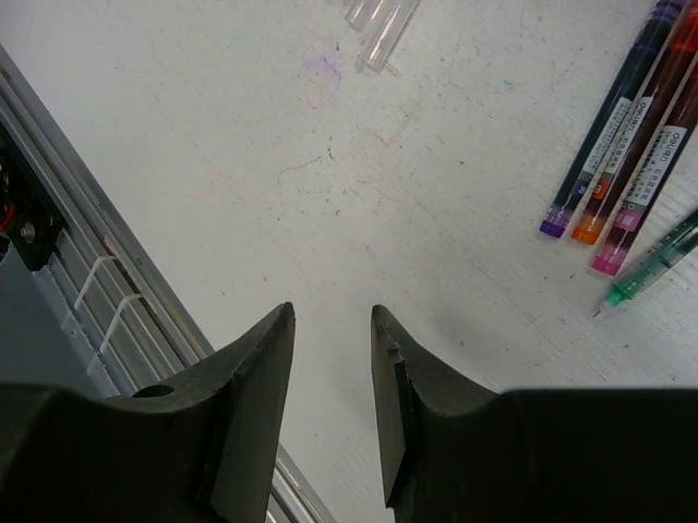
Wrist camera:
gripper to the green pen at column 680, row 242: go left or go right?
Right
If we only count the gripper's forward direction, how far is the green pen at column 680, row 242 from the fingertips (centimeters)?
2.5 cm
